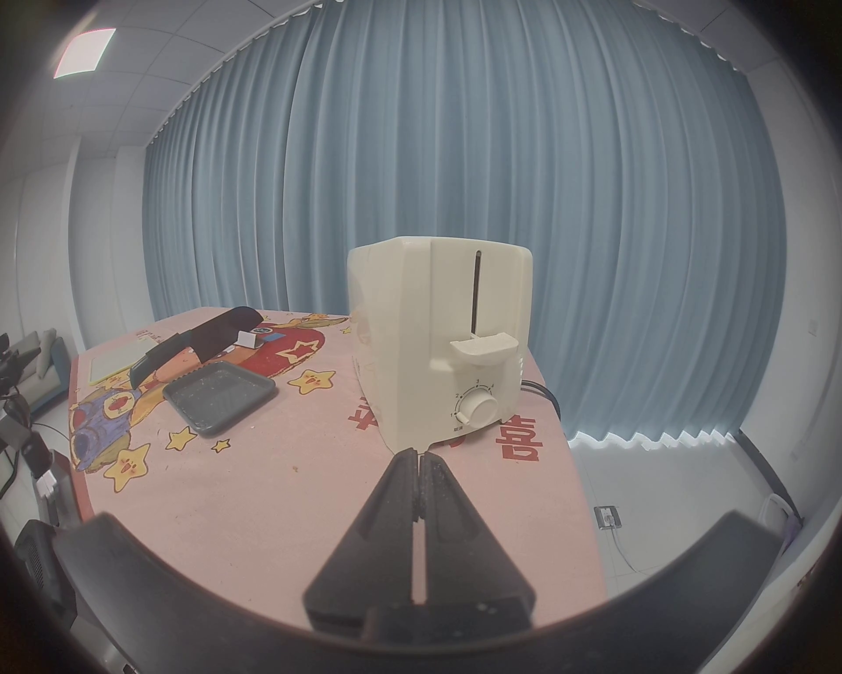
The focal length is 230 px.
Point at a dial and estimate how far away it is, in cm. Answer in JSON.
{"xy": [478, 406], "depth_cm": 15.7}
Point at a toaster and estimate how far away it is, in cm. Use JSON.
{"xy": [440, 307], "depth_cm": 13.9}
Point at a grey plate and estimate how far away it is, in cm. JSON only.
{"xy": [217, 394], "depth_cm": 21.5}
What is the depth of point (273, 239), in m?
1.05
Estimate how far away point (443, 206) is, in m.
0.85
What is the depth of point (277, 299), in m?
1.19
